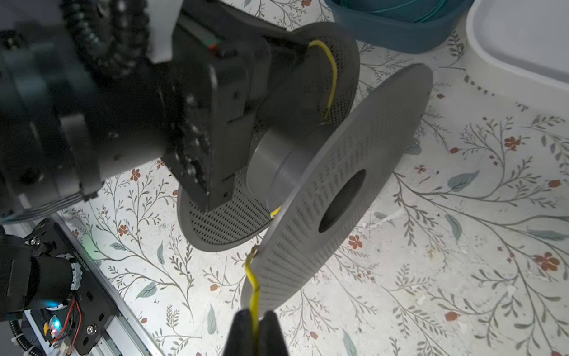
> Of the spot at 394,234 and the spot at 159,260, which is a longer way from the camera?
That's the spot at 159,260.
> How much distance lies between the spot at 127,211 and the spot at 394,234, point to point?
About 14.2 inches, straight-line.
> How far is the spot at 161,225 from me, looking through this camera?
Roughly 16.3 inches.
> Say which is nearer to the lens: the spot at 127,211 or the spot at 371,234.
The closer one is the spot at 371,234.
